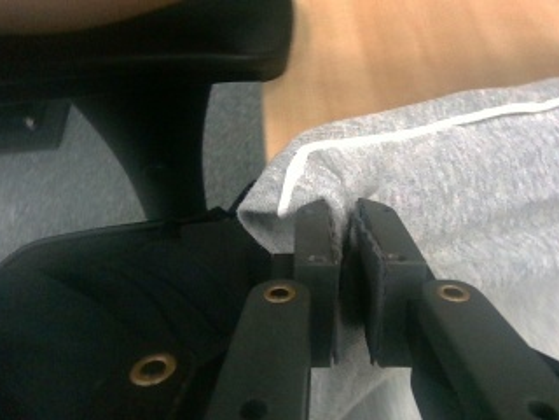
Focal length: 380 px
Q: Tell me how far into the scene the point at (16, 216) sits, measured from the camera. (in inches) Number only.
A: 38.2
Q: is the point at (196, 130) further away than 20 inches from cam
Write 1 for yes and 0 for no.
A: 0
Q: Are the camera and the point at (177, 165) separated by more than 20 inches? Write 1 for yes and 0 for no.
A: 0
